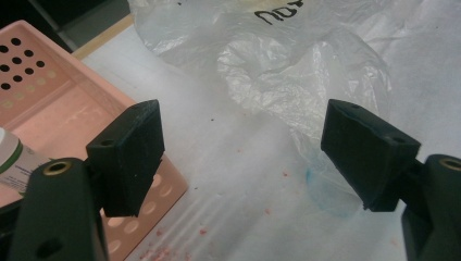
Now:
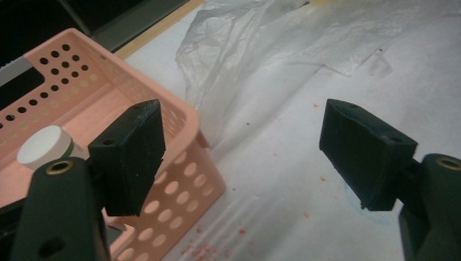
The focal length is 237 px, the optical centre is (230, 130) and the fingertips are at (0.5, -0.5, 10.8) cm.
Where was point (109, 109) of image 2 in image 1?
[71, 108]
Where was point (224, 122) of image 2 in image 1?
[187, 118]
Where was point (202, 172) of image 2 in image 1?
[160, 172]
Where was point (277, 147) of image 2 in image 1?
[241, 143]
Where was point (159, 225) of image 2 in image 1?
[111, 231]
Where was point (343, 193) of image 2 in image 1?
[304, 187]
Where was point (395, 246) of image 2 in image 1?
[352, 239]
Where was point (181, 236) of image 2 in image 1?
[139, 240]
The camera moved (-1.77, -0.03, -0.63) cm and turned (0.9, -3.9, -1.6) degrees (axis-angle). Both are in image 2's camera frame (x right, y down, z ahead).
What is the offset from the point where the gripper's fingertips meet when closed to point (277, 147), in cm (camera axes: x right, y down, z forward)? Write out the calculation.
In image 1: (241, 143)
Lens distortion: small
Without the rotation = (241, 143) rotated by (-0.9, 3.9, 1.6) degrees = (257, 147)
Shift in x = 257 - 277 = -20 px
Pixels from centre = 257 - 230 = 27 px
Depth = (focal length * move right - pixels from centre * move ahead) / shift = (237 * (-1.77) - 27 * (-0.63)) / (-20) = (-419.49 - (-17.01)) / (-20) = -402.48 / (-20) = 20.1 cm
Right of the camera = (x - centre x) * depth / focal length = (277 - 230) * 20.1 / 237 = 4.0 cm
Down from the camera = (y - centre y) * depth / focal length = (147 - 130) * 20.1 / 237 = 1.4 cm
Offset = (right, down, depth) - fingertips = (4.0, 1.4, 20.1) - (0.5, -0.5, 10.8) = (3.5, 1.9, 9.3) cm
Between the fingers? no
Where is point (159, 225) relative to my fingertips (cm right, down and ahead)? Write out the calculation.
In image 1: (111, 231)
Lens distortion: small
Without the rotation = (111, 231) rotated by (-0.9, 3.9, 1.6) degrees = (127, 229)
Shift in x = 127 - 159 = -32 px
Pixels from centre = 127 - 230 = -103 px
Depth = (focal length * move right - pixels from centre * move ahead) / shift = (237 * (-1.77) - (-103) * (-0.63)) / (-32) = (-419.49 - 64.89) / (-32) = -484.38 / (-32) = 15.1 cm
Right of the camera = (x - centre x) * depth / focal length = (159 - 230) * 15.1 / 237 = -4.5 cm
Down from the camera = (y - centre y) * depth / focal length = (225 - 130) * 15.1 / 237 = 6.1 cm
Offset = (right, down, depth) - fingertips = (-4.5, 6.1, 15.1) - (0.5, -0.5, 10.8) = (-5.0, 6.6, 4.3) cm
Between the fingers? no
